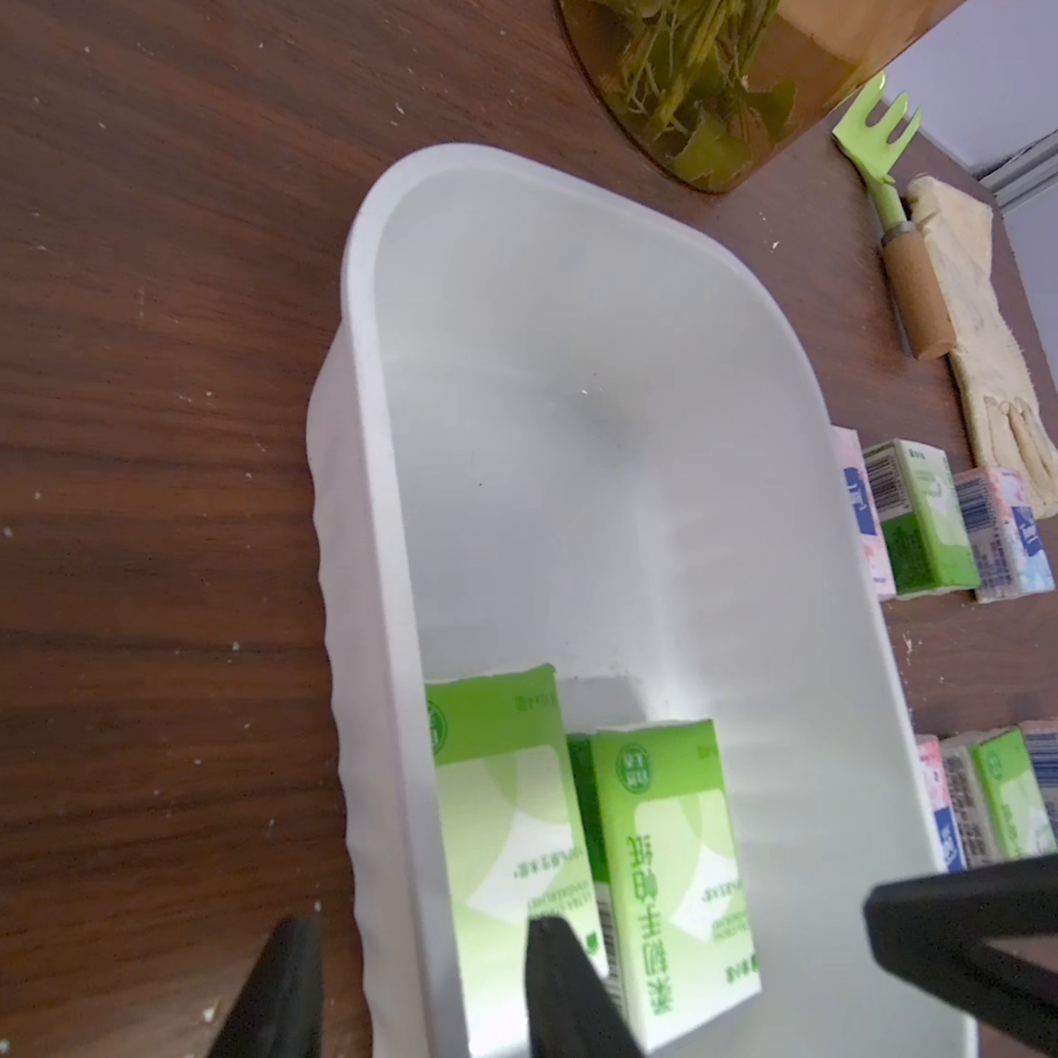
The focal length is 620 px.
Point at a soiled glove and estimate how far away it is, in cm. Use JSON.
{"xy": [1001, 405], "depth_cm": 46.1}
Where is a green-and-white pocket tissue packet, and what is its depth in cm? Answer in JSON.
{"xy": [651, 785], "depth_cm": 17.7}
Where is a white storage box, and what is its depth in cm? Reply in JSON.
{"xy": [582, 500], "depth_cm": 22.6}
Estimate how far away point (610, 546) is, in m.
0.23
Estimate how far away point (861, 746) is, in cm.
18.6
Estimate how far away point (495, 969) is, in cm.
14.1
